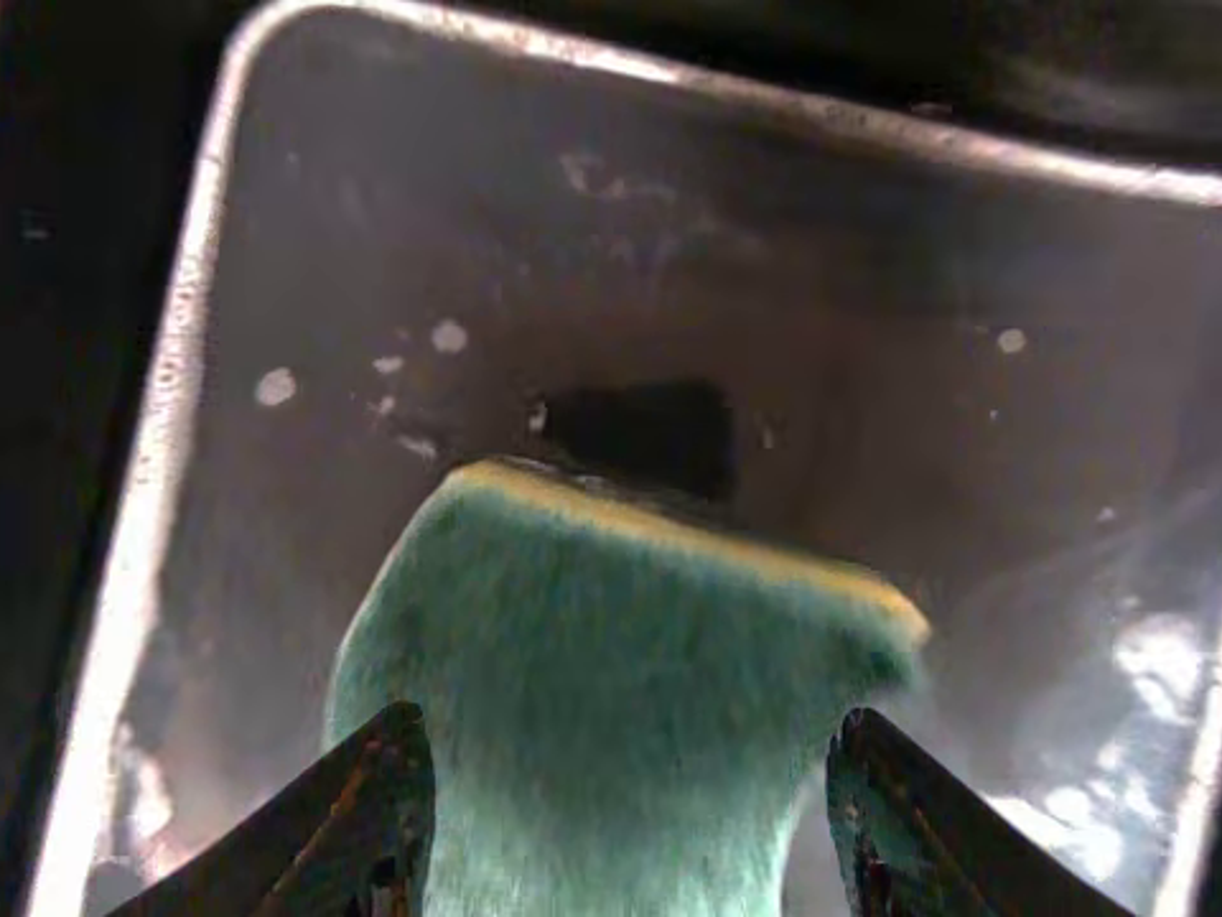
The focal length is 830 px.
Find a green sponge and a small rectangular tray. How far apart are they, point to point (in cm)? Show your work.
Green sponge: at (635, 658), depth ≈ 11.1 cm
Small rectangular tray: at (1001, 327), depth ≈ 12.7 cm
Difference in the image plane ≈ 7.4 cm
Depth difference = 12.7 - 11.1 = 1.6 cm
Total distance = sqrt(difference in the image plane^2 + depth difference^2) = sqrt(7.4^2 + 1.6^2) = 7.6 cm
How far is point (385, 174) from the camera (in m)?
0.126
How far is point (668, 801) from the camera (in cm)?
11.1
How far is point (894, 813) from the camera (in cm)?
7.4
